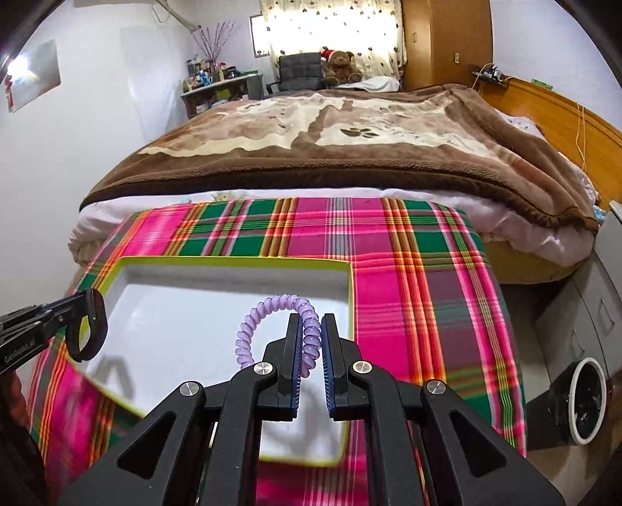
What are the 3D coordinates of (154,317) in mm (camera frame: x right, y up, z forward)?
(-159, -58, 204)

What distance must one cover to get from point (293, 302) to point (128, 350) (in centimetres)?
19.0

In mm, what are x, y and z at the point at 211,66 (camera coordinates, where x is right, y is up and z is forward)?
(-1011, 2021, 1708)

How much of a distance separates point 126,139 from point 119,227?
5.035 feet

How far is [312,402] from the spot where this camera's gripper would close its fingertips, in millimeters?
64

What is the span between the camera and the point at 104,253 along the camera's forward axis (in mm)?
292

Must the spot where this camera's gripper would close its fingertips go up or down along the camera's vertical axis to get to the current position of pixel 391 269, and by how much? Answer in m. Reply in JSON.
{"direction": "up", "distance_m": 0.029}

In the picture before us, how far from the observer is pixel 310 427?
13.4cm

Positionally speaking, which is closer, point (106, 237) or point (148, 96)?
point (106, 237)

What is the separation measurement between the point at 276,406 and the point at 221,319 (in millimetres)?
155

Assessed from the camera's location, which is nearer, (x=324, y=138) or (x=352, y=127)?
(x=324, y=138)

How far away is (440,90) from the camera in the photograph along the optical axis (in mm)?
1135

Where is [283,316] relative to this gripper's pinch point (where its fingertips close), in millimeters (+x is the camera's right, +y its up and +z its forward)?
(-22, -9, 68)

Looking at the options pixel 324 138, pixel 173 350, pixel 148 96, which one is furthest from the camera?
pixel 148 96

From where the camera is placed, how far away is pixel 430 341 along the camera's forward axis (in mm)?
167

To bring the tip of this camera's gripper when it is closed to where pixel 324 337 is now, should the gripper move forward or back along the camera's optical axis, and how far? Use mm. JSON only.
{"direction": "back", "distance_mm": 31}

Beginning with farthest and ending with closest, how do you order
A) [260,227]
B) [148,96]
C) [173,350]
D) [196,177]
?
1. [148,96]
2. [196,177]
3. [260,227]
4. [173,350]

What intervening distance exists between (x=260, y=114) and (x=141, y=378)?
3.752 feet

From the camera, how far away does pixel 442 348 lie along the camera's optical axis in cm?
16.1

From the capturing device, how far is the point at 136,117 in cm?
121.8

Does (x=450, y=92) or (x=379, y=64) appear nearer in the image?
(x=450, y=92)

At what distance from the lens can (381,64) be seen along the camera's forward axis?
164.7cm

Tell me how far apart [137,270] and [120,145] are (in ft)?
5.46

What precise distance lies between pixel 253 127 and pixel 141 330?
0.84m

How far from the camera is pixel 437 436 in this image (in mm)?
42

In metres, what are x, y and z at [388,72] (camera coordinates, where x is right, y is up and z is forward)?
(0.768, 1.816, 1.677)

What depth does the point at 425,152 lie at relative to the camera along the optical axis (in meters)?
0.52
